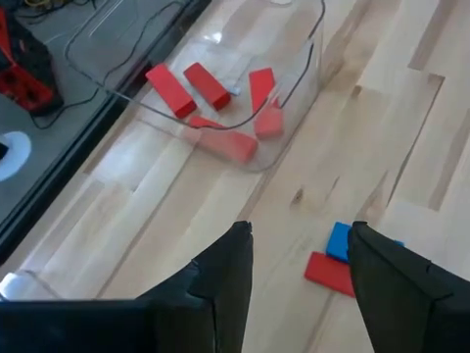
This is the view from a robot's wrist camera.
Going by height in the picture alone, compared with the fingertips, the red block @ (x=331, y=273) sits lower.
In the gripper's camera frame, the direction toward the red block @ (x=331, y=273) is down.
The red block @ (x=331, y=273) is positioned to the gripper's right.
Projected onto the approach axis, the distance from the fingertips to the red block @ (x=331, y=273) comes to 138 millimeters.
